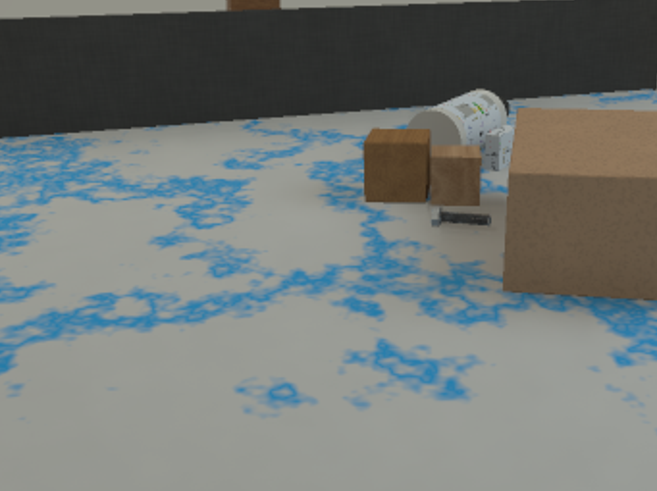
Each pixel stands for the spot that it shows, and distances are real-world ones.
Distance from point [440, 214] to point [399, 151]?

8.4 cm

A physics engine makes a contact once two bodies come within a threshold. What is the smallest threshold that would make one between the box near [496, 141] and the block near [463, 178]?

7.9 cm

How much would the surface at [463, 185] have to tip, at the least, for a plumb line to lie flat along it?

0°

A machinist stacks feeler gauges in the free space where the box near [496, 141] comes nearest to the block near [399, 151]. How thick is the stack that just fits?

8.6 cm

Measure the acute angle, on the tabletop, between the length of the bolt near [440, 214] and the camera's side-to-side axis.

21°

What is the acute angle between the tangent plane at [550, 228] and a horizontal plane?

90°

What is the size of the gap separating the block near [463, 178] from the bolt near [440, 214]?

4.6 cm

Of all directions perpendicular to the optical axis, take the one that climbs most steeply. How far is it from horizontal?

70°

